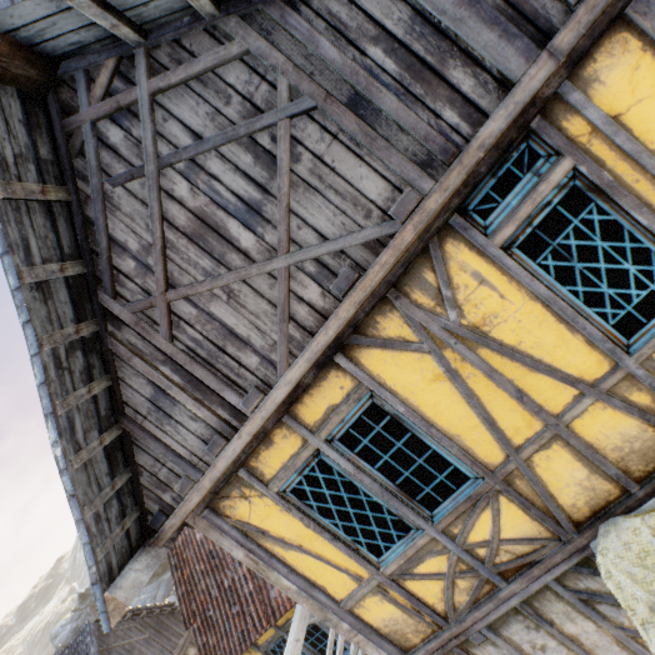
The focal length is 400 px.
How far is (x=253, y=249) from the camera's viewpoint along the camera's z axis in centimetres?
310

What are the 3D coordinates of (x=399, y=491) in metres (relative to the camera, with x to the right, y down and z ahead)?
(0.68, 1.56, 3.73)

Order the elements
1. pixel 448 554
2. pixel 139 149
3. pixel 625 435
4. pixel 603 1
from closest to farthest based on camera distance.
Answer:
pixel 603 1, pixel 139 149, pixel 625 435, pixel 448 554

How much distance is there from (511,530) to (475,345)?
72.6 inches

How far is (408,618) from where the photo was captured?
410 cm

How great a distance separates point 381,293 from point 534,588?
127 inches

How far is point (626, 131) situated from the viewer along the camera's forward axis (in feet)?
8.94

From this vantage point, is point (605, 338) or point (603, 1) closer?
point (603, 1)

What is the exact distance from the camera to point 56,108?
3023 millimetres

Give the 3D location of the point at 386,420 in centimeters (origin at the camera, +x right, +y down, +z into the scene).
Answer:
(53, 84, 356)

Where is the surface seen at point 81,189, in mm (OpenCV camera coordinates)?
(-1931, -1081, 3198)

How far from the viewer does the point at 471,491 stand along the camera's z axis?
3.59 meters

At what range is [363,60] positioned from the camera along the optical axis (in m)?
2.65

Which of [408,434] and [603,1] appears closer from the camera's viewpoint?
[603,1]

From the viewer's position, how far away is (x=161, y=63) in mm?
2862

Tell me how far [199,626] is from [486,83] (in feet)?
38.8

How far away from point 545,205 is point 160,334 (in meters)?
3.16

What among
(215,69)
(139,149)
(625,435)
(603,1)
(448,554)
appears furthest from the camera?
(448,554)

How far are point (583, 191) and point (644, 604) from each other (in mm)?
2897

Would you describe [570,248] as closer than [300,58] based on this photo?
No

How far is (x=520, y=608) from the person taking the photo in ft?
12.6

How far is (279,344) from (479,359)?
163cm

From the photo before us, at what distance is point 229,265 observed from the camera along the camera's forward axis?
3.16m
